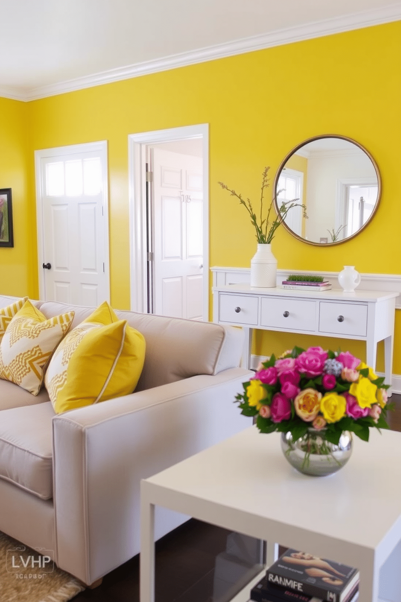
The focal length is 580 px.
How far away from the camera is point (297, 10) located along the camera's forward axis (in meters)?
3.84

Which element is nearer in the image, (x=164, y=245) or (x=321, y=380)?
(x=321, y=380)

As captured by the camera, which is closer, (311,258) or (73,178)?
(311,258)

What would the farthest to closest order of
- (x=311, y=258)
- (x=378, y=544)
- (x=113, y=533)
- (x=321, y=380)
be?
(x=311, y=258) > (x=113, y=533) > (x=321, y=380) > (x=378, y=544)

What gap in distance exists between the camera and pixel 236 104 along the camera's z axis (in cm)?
456

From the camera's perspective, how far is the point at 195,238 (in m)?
5.91

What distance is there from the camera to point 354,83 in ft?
13.1

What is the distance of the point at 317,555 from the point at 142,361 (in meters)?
1.14

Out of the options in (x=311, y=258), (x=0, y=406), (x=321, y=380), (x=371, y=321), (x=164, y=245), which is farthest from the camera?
(x=164, y=245)

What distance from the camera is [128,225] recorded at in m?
5.39

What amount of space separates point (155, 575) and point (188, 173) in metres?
4.79

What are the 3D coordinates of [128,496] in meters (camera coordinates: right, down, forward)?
(-0.23, 0.62, 1.83)

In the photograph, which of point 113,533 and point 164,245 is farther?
point 164,245

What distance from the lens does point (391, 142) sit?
388cm

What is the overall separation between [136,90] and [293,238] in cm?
206

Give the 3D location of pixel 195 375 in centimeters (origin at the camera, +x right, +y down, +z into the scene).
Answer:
(-2, 29, 227)

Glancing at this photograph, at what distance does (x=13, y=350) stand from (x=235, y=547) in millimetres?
1485

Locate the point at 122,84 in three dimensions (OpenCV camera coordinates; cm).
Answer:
(-71, -197, 527)

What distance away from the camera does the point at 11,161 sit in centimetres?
607

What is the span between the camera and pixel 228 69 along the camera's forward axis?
180 inches

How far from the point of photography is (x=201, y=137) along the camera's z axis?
15.9 feet

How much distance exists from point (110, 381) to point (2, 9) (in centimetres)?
307

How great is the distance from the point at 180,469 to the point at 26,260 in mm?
5134
